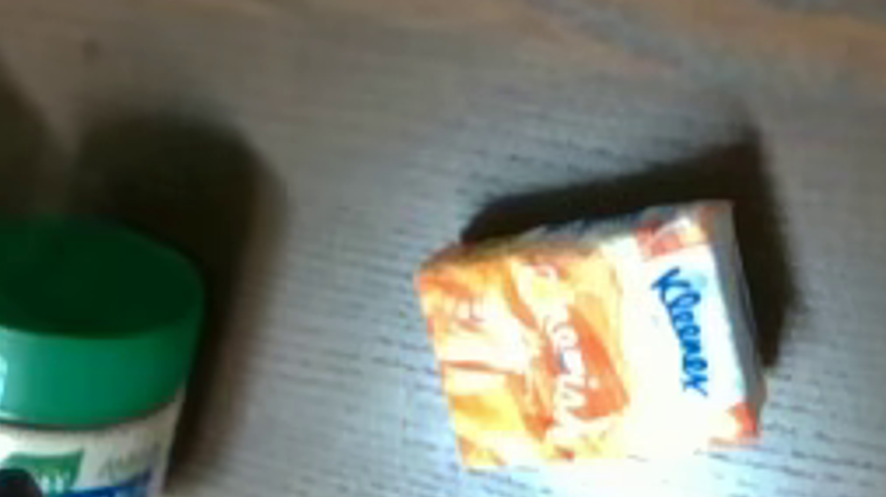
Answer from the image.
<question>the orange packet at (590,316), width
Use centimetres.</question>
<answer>5.2 centimetres.</answer>
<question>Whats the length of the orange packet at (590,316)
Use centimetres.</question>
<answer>7.3 centimetres.</answer>
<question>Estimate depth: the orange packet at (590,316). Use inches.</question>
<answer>9.9 inches.</answer>
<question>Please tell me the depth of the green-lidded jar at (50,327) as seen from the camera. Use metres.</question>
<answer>0.256 metres.</answer>
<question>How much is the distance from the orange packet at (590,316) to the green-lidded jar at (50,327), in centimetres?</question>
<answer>12.2 centimetres.</answer>
